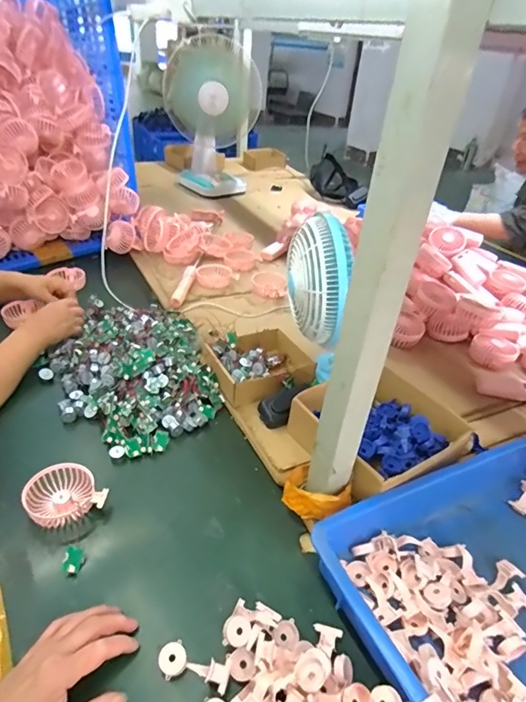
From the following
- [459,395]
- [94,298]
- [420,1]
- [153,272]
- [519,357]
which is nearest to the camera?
[420,1]

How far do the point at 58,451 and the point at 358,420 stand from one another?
469 millimetres

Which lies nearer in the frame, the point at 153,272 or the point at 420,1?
the point at 420,1

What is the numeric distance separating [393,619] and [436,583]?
0.065 meters

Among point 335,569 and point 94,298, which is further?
point 94,298

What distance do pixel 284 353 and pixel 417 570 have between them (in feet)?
1.501

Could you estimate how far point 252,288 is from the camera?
109.9 cm

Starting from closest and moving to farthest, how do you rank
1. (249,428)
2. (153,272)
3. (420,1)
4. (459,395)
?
(420,1), (249,428), (459,395), (153,272)

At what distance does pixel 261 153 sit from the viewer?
2042 millimetres

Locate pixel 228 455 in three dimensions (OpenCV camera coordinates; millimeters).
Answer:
(-55, 165, 695)

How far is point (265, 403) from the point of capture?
717mm

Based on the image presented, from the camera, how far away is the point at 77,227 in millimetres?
1202

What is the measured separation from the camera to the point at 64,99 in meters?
1.168

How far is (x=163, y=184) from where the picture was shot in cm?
174.8

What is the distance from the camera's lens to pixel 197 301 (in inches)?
41.36

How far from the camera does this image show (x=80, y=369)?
0.805m

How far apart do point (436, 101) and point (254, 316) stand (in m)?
0.687

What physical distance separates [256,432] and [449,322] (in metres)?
0.526

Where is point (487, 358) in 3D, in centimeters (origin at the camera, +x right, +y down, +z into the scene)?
(45.3, 1.6, 90.5)

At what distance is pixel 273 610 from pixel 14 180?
3.676 ft

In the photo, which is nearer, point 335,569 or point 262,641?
point 262,641

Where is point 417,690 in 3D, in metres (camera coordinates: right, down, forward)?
(0.146, 0.321, 0.411)

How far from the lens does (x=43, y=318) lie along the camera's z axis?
33.17 inches
